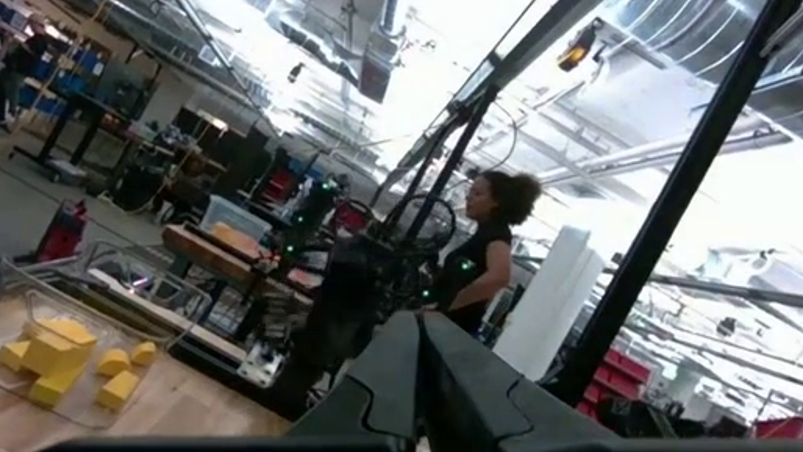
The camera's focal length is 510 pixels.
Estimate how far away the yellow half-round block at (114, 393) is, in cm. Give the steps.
Real size ≈ 4.4 cm
Endpoints: (106, 406), (129, 371)
Size in pixels = √((129 - 106)² + (406 - 371)²) = 42 px
Distance = focal length · real size / size in pixels = 510 · 4.4 / 42 = 53.4 cm
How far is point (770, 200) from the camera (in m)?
3.58
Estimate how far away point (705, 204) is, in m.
4.06
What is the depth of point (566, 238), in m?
4.78
